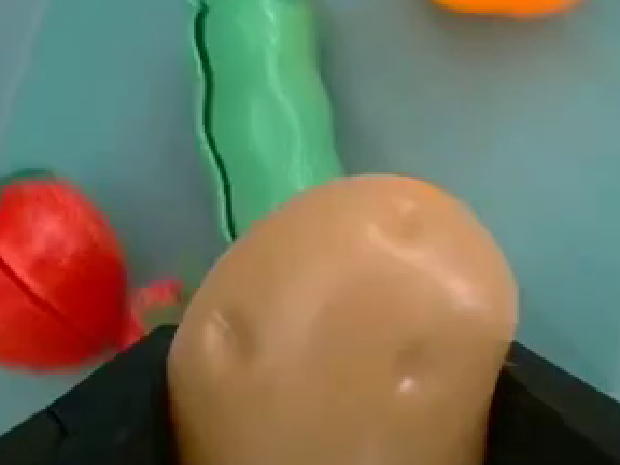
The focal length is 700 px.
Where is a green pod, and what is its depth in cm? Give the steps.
Location: (263, 113)
Edge pixels: (196, 107), (323, 84)
Span in the image = sqrt((323 - 196)^2 + (107 - 84)^2) = 129 px
True span: about 2.8 cm
Distance from the camera = focal length * true span / span in the image = 700 * 2.8 / 129 = 15.2 cm
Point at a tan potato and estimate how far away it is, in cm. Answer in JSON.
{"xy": [345, 334], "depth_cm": 7.7}
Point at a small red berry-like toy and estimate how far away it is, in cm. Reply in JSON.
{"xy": [20, 268], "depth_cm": 14.4}
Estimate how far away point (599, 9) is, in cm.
16.2
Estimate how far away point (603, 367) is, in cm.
14.8
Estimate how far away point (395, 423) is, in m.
0.08
